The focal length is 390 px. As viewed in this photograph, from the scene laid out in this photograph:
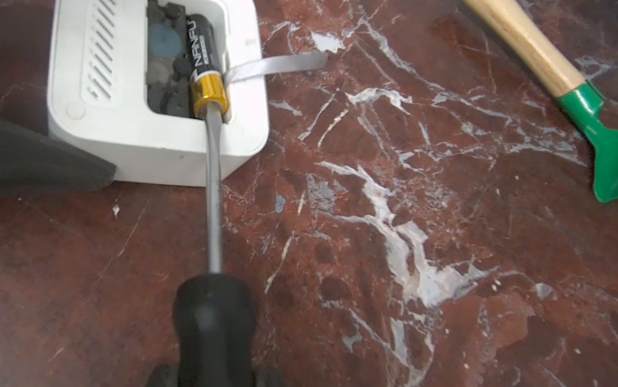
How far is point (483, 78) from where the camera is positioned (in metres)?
0.283

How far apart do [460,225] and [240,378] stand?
0.176 meters

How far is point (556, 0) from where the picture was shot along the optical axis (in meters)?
0.348

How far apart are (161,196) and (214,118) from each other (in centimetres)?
5.2

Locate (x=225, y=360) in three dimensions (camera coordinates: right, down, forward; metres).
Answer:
(-0.018, 0.033, 0.084)

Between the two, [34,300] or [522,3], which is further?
[522,3]

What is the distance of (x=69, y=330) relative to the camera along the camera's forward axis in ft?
0.453

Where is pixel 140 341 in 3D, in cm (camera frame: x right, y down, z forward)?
(-6.8, 5.5, 14.8)

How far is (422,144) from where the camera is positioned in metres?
0.243

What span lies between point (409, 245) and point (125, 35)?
6.42 inches

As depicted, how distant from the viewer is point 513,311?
0.226m

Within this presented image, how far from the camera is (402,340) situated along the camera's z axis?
0.196 m

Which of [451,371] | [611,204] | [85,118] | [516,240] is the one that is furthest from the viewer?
[611,204]

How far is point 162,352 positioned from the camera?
151 mm

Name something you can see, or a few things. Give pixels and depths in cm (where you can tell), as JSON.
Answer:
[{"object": "screwdriver", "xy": [213, 201]}, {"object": "counter", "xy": [391, 319], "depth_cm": 19.7}, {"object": "battery", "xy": [199, 51], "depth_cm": 15.2}, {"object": "alarm", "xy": [130, 135], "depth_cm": 12.3}]

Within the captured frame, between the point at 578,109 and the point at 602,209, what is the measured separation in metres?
0.058

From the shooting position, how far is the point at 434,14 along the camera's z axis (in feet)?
0.950
